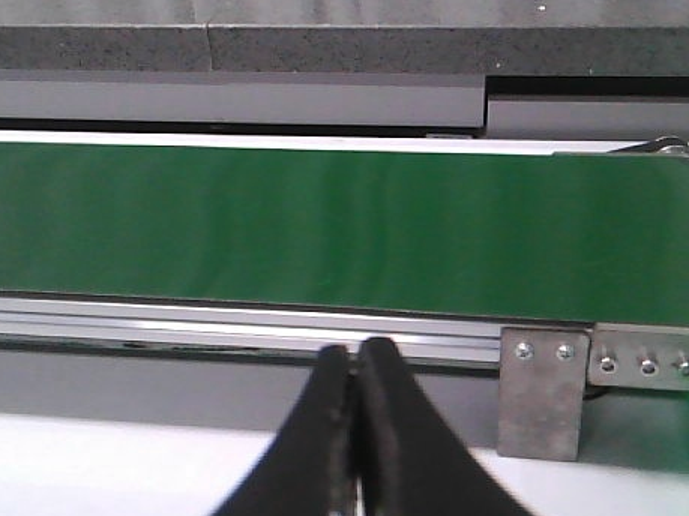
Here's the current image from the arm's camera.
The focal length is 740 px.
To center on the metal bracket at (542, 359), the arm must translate right.
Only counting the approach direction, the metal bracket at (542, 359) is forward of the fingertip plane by 0.152 metres.
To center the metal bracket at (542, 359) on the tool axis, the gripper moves 0.071 metres right and 0.091 metres down.
